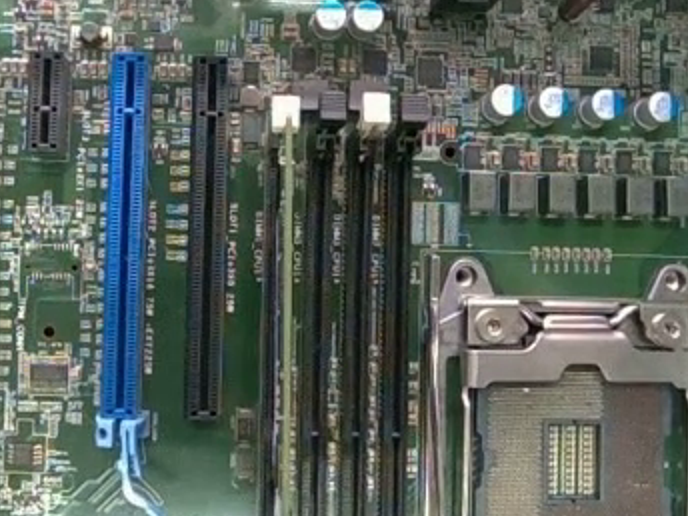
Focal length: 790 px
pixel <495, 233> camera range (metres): 0.215
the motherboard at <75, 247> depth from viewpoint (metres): 0.197
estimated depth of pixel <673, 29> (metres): 0.225
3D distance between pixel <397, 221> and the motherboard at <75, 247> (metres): 0.084
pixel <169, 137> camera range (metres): 0.202
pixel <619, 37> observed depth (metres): 0.223
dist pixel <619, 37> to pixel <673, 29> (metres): 0.015
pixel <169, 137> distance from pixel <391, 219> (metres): 0.062
